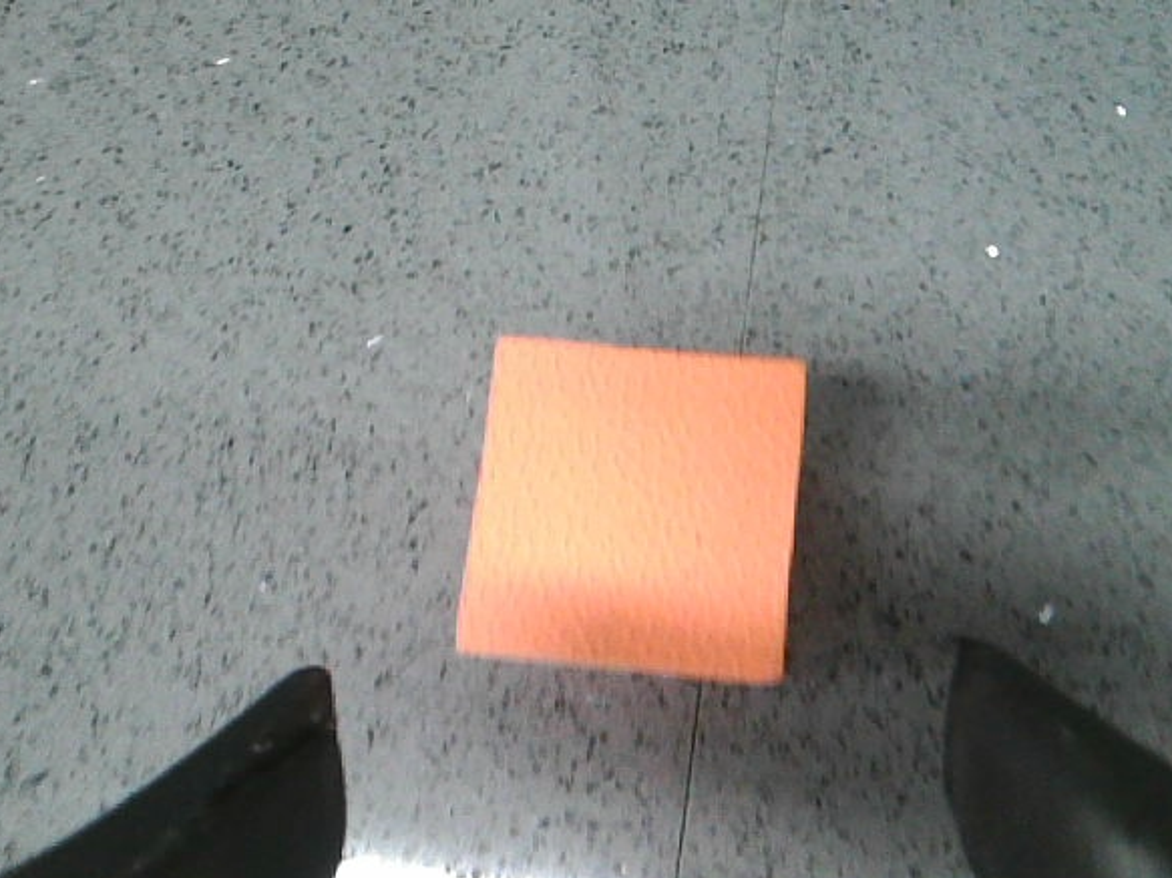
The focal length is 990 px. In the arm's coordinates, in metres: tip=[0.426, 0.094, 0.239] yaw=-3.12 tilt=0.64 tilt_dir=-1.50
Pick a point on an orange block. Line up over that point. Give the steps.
Orange block: at (642, 467)
Spot straight below the gripper: (669, 736)
Gap right in the image ≈ -0.002 m
Gap up in the image ≈ 0.049 m
Image right, in the arm's axes = (cos(yaw), sin(yaw)) = (cos(-3.12), sin(-3.12)) = (-1.000, -0.022)
Image up, in the arm's axes = (-sin(yaw), cos(yaw)) = (0.022, -1.000)
Move = gap right * image right + gap up * image up = -0.002 * (-1.000, -0.022) + 0.049 * (0.022, -1.000) = (0.003, -0.049) m
Target = tip + move = (0.426, 0.094) + (0.003, -0.049) = (0.429, 0.045) m
Distance to move = sqrt(0.003^2 + (-0.049)^2) = 0.049 m
Lined up before the move (within 0.02 m)? 0.049 >= 0.02, so no
